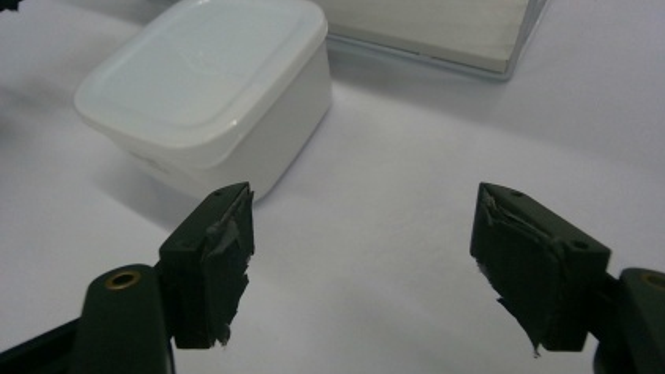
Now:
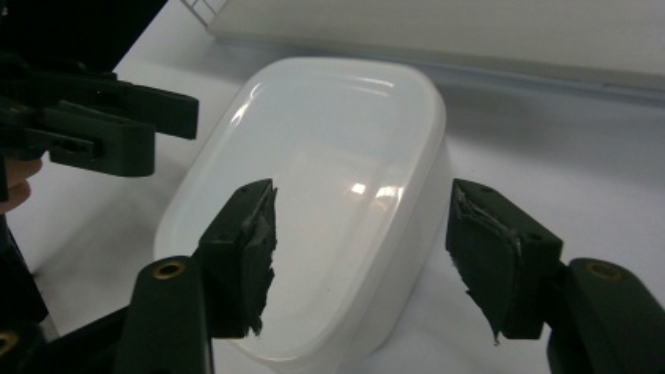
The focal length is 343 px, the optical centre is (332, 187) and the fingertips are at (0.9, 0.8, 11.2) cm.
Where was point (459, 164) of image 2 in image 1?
[338, 96]
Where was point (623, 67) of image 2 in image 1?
[440, 45]
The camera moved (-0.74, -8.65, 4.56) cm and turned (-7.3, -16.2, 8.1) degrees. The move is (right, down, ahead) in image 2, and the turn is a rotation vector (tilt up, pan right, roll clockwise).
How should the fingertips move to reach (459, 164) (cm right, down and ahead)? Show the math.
Same point in image 1: (338, 96)
Lens distortion: small
Corrected for the turn = (338, 96) rotated by (7.3, 16.2, -8.1) degrees = (423, 35)
Shift in y = 35 - 164 = -129 px
Pixels from centre = 35 - 187 = -152 px
Depth = (focal length * move down - pixels from centre * move ahead) / shift = (343 * (-8.65) - (-152) * 4.56) / (-129) = (-2966.95 - (-693.12)) / (-129) = -2273.83 / (-129) = 17.6 cm
Right of the camera = (x - centre x) * depth / focal length = (459 - 332) * 17.6 / 343 = 6.5 cm
Down from the camera = (y - centre y) * depth / focal length = (164 - 187) * 17.6 / 343 = -1.2 cm
From the fingertips = (right, down, depth) - fingertips = (6.5, -1.2, 17.6) - (0.9, 0.8, 11.2) = (5.6, -2.0, 6.4) cm
Would the fingertips close on that exact spot? no
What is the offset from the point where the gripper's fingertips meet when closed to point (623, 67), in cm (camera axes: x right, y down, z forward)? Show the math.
Same point in image 1: (440, 45)
Lens distortion: small
Corrected for the turn = (440, 45) rotated by (7.3, 16.2, -8.1) degrees = (543, -60)
Shift in y = -60 - 67 = -127 px
Pixels from centre = -60 - 187 = -247 px
Depth = (focal length * move down - pixels from centre * move ahead) / shift = (343 * (-8.65) - (-247) * 4.56) / (-127) = (-2966.95 - (-1126.32)) / (-127) = -1840.63 / (-127) = 14.5 cm
Right of the camera = (x - centre x) * depth / focal length = (623 - 332) * 14.5 / 343 = 12.3 cm
Down from the camera = (y - centre y) * depth / focal length = (67 - 187) * 14.5 / 343 = -5.1 cm
From the fingertips = (right, down, depth) - fingertips = (12.3, -5.1, 14.5) - (0.9, 0.8, 11.2) = (11.4, -5.9, 3.3) cm
Would the fingertips close on that exact spot? no
